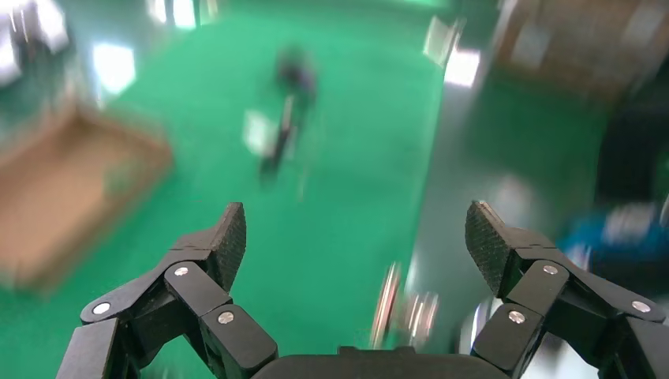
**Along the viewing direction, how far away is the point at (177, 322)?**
About 103 mm

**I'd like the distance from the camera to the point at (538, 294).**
About 93 mm

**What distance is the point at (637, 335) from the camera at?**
About 81 mm

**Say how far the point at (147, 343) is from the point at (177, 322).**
About 9 mm

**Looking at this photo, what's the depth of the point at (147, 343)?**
About 99 mm

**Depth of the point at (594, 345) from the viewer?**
About 98 mm

